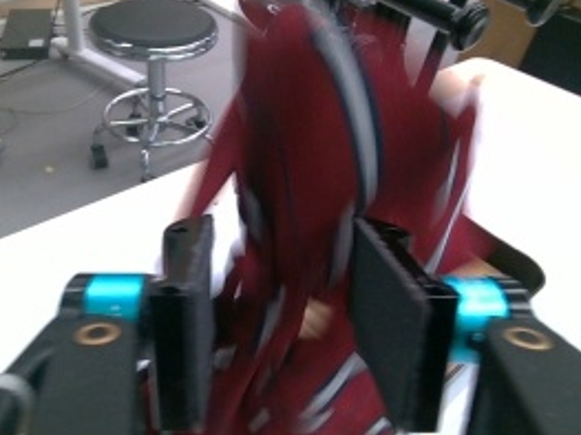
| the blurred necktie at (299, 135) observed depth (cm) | 10.8 |
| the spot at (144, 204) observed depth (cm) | 35.1 |
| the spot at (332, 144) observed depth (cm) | 11.0 |
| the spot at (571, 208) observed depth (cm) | 41.2 |
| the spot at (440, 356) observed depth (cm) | 7.7 |
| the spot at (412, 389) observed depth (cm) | 7.9 |
